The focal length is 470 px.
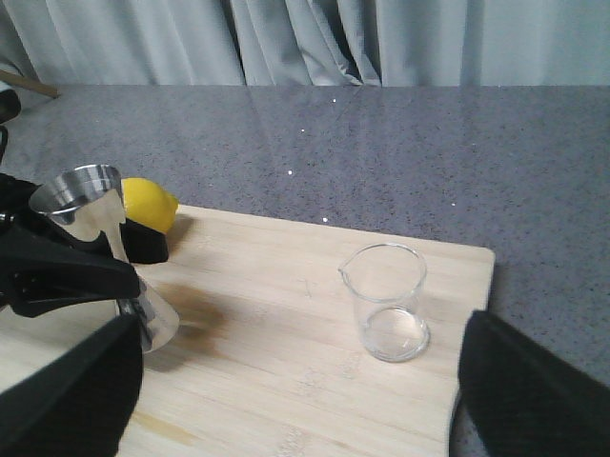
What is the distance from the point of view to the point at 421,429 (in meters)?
0.258

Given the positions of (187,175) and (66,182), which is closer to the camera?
(66,182)

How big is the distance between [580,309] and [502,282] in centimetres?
5.3

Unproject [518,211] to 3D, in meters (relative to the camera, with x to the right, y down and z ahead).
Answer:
(0.183, -0.006, 0.410)

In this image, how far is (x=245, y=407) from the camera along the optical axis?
0.948ft

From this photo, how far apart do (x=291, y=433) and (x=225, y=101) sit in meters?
0.566

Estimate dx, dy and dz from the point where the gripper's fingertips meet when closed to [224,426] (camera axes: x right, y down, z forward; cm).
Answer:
(-5.1, 9.3, 16.4)

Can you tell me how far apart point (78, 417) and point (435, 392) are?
0.232 m

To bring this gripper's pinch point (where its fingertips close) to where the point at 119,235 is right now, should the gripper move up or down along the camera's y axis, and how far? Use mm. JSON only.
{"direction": "up", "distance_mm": 22}

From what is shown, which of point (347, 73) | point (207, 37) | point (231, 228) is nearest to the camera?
point (231, 228)

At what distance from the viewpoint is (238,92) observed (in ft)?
2.454

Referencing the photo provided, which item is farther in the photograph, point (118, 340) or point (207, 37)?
point (207, 37)

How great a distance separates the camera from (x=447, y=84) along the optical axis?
647 millimetres

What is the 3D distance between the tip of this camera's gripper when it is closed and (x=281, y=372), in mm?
200

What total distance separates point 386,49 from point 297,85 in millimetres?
155

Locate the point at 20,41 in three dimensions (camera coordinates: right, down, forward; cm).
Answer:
(-56.4, -34.6, 92.0)

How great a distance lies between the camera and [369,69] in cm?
66.4

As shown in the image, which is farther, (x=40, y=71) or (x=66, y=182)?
(x=40, y=71)

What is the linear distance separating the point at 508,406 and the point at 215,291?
304 mm

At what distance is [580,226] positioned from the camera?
38.2cm

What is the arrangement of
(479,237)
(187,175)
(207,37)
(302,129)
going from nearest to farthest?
(479,237) → (187,175) → (302,129) → (207,37)

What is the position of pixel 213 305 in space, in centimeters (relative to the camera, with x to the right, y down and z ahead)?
(-7.4, 6.8, 36.4)

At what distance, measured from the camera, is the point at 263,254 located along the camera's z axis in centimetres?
40.0

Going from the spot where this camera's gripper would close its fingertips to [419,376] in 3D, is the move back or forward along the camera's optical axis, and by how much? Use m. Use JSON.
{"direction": "forward", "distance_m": 0.167}

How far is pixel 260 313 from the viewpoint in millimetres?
348

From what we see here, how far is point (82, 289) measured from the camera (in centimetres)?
26.7

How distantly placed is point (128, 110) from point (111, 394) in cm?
75.4
